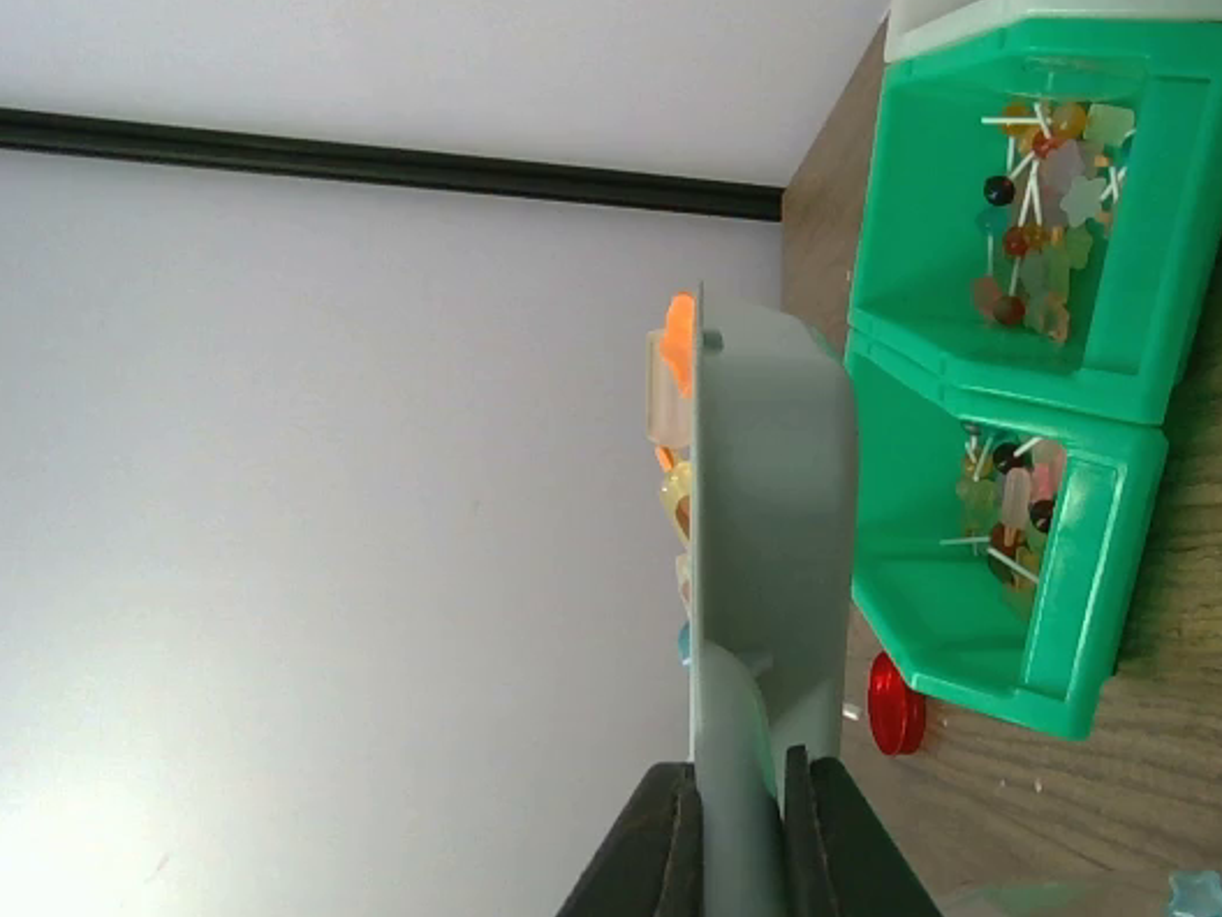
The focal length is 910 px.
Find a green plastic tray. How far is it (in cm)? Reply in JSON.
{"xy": [1183, 75], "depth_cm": 26.7}
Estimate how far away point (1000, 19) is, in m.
0.301
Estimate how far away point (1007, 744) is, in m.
0.436
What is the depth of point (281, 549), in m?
0.868
